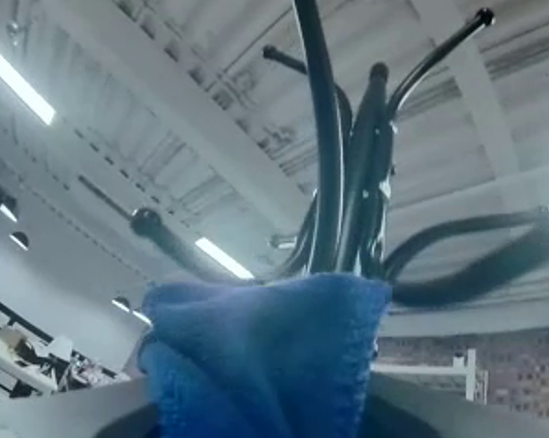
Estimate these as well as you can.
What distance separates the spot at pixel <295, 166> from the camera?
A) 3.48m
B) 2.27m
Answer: B) 2.27m
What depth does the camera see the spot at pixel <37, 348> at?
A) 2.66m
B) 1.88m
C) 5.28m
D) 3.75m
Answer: B) 1.88m
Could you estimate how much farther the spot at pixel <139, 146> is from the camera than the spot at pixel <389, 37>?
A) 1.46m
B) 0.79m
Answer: A) 1.46m
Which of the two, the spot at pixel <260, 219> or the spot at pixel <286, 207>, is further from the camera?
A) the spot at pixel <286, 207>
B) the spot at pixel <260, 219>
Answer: B) the spot at pixel <260, 219>
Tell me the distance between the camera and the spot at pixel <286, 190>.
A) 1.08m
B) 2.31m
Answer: B) 2.31m
